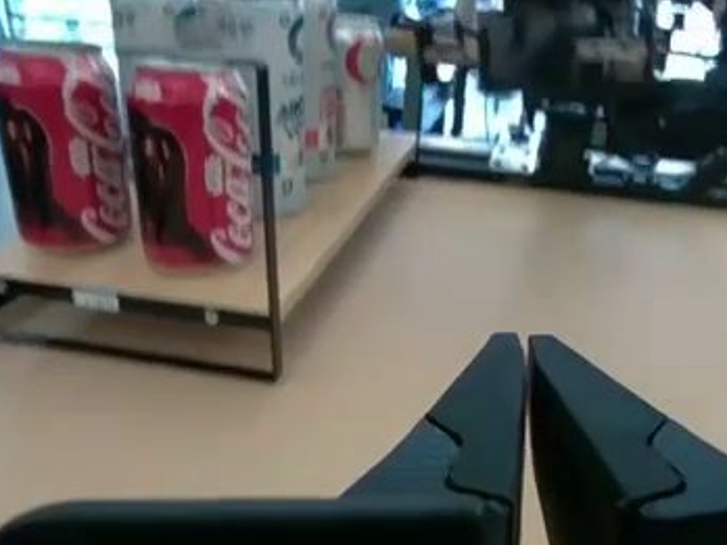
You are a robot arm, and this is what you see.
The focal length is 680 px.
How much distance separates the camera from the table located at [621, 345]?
44.8 centimetres
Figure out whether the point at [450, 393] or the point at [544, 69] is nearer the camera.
the point at [450, 393]
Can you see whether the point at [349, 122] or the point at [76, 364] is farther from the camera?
the point at [349, 122]
